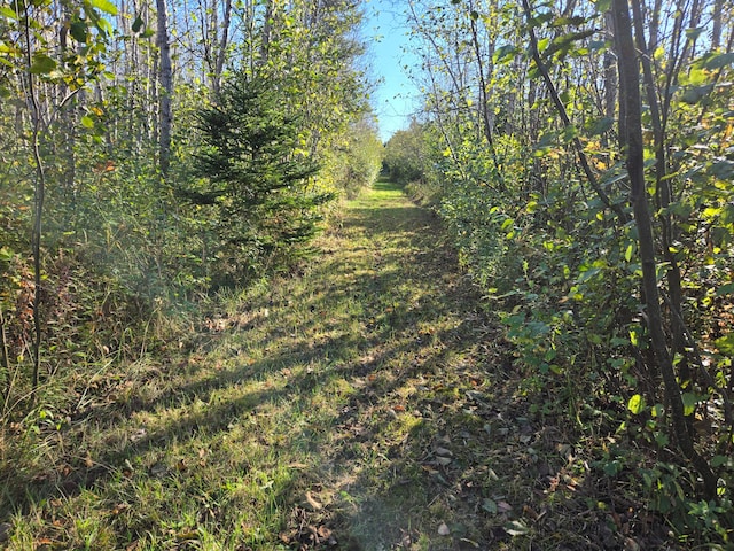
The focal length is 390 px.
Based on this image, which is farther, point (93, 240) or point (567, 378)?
point (93, 240)

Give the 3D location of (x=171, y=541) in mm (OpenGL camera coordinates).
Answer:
(-1003, -1361, -2002)

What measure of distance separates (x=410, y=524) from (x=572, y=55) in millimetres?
2490

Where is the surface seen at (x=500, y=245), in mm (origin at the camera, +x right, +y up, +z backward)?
(1591, 362, -4648)

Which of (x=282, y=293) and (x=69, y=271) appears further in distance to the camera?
(x=282, y=293)

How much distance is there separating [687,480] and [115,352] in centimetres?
406

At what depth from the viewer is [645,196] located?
1.59 meters

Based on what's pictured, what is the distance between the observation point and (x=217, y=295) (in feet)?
16.1

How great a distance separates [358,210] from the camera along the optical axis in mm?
13812

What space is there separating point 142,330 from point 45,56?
249 cm

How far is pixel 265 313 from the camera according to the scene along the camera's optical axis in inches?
189

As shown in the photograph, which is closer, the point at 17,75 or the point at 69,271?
the point at 17,75

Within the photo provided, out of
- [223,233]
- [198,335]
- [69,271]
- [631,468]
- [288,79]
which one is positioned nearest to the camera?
[631,468]

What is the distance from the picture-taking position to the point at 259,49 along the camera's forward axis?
7125 mm

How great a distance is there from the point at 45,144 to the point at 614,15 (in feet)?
14.7

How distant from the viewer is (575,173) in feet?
10.5

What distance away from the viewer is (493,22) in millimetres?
5691

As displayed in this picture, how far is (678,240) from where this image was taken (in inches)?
84.4

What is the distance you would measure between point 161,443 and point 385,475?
5.12 ft

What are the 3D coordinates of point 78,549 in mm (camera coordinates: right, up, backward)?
(-1444, -1369, -1955)

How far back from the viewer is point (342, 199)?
47.4 ft

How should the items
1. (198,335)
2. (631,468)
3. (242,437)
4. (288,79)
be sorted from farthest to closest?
(288,79), (198,335), (242,437), (631,468)

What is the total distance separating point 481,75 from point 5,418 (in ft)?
19.1
